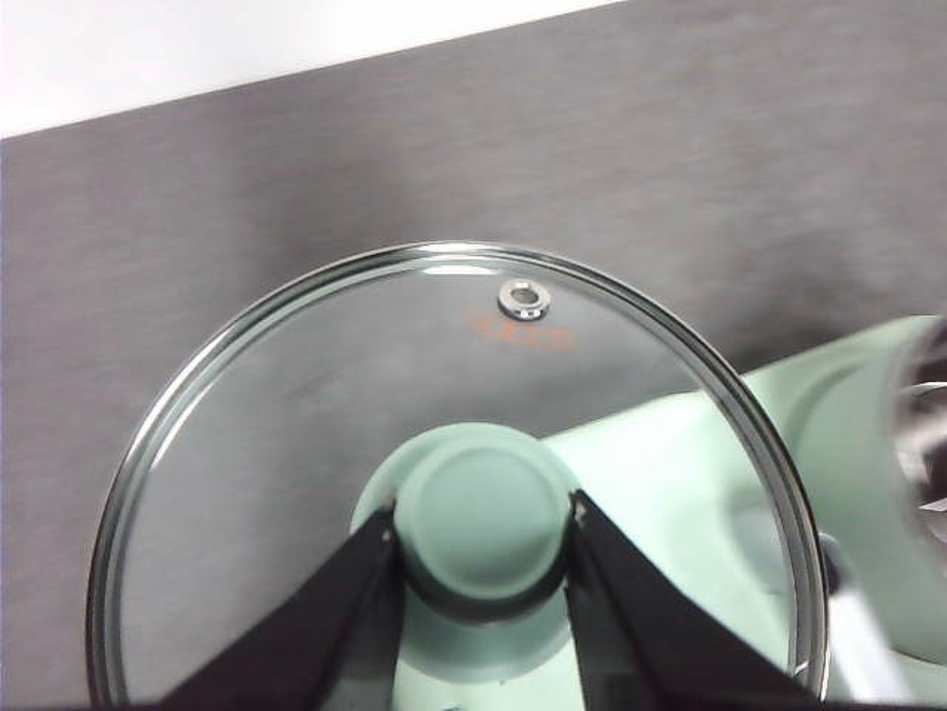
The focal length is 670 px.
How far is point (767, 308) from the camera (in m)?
0.442
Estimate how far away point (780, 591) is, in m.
0.154
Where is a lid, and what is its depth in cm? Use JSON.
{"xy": [642, 433], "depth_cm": 31.0}
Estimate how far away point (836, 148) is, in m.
0.495
